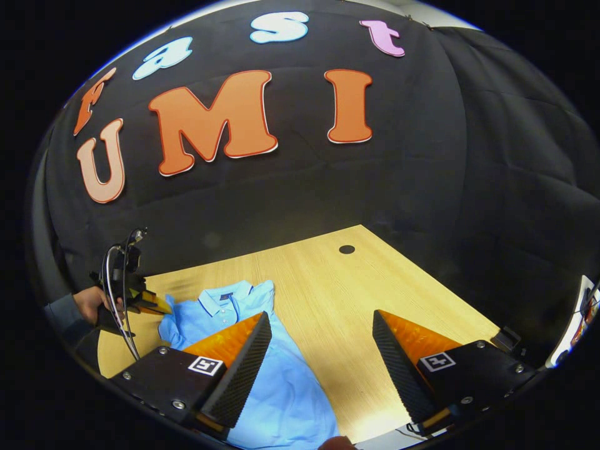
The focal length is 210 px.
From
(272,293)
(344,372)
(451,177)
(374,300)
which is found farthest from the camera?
(451,177)

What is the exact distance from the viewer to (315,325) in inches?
14.00

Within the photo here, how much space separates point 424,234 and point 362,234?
0.28m

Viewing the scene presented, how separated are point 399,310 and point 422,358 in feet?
1.14

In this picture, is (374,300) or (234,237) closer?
(374,300)

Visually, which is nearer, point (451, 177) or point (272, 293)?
point (272, 293)

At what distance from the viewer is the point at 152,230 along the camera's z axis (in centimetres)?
53.4

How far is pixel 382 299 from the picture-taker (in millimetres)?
388

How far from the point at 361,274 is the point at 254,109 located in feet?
1.82

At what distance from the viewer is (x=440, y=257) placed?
0.67m

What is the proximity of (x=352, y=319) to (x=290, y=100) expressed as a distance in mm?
608

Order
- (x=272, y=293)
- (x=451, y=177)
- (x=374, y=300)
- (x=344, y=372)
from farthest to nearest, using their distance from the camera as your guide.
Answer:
(x=451, y=177) → (x=272, y=293) → (x=374, y=300) → (x=344, y=372)

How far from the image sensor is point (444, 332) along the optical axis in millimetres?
249

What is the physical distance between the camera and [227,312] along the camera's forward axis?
0.41 meters

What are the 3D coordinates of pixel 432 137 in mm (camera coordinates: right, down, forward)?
(449, -354, 521)

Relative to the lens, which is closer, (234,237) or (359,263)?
(359,263)

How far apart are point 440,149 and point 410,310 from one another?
0.59 meters

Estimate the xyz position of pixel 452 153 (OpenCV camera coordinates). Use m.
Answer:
(0.500, -0.280, 0.486)

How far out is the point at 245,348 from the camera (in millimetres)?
89

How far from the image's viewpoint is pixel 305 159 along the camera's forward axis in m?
0.55

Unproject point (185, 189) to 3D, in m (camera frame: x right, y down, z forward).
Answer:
(-0.331, -0.116, 0.501)

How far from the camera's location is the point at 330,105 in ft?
1.51

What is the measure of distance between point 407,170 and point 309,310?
0.63 metres
